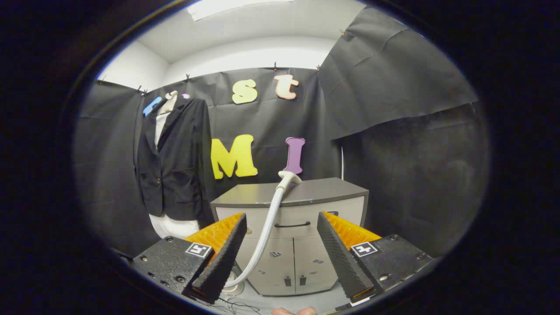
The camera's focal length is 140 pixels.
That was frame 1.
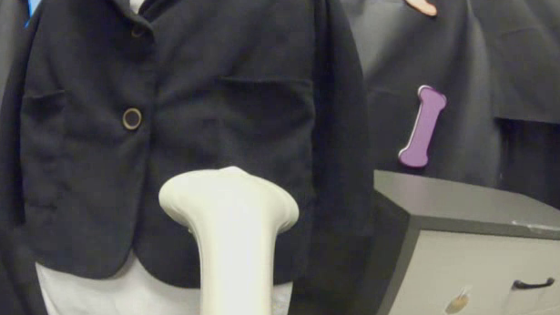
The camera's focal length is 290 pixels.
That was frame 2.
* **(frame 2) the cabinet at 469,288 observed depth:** 28.3 cm
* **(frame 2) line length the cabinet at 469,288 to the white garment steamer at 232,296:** 34.2 cm
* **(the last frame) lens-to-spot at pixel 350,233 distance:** 32.8 cm
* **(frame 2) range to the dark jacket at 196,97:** 28.4 cm
